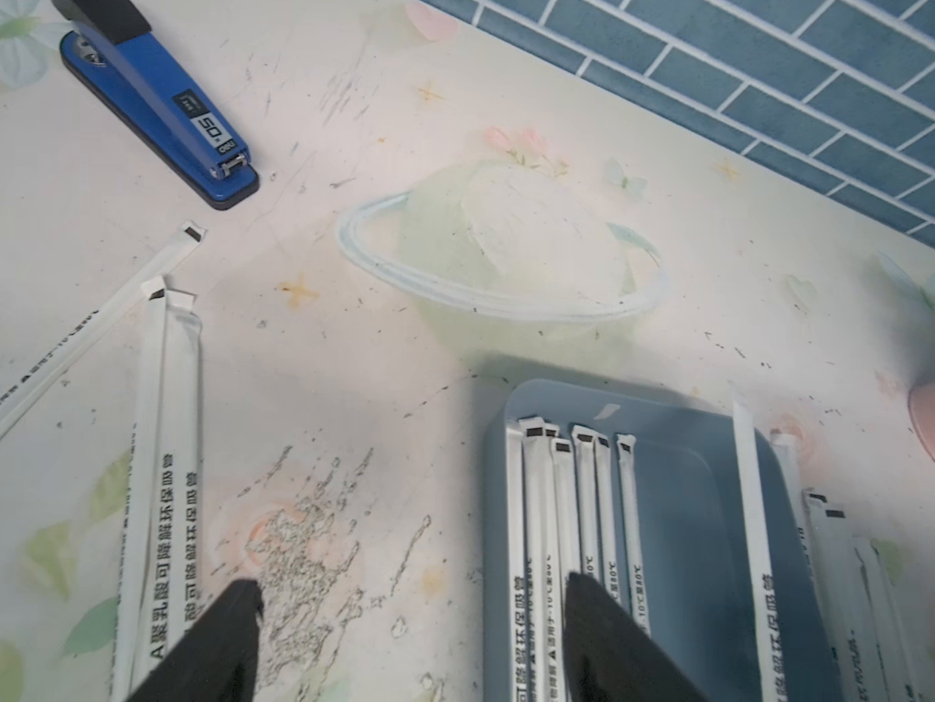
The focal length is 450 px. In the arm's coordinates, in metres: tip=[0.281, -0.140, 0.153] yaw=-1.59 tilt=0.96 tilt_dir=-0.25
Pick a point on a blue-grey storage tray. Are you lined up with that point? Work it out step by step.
Blue-grey storage tray: pixel (687, 464)
Where the gripper would land if lowered vertically: (316, 572)
Gap right in the picture: about 0.240 m
Gap up in the picture: about 0.058 m
Picture right, in the arm's axes = (cos(yaw), sin(yaw)) = (cos(-1.59), sin(-1.59)) = (-0.019, -1.000)
Picture up, in the arm's axes = (-sin(yaw), cos(yaw)) = (1.000, -0.019)
Move = gap right * picture right + gap up * picture up = 0.240 * (-0.019, -1.000) + 0.058 * (1.000, -0.019) = (0.053, -0.241) m
Target = tip + move = (0.281, -0.140) + (0.053, -0.241) = (0.334, -0.381) m
Length of the move = sqrt(0.053^2 + (-0.241)^2) = 0.247 m
Lined up (within 0.02 m)? 0.247 >= 0.02, so no
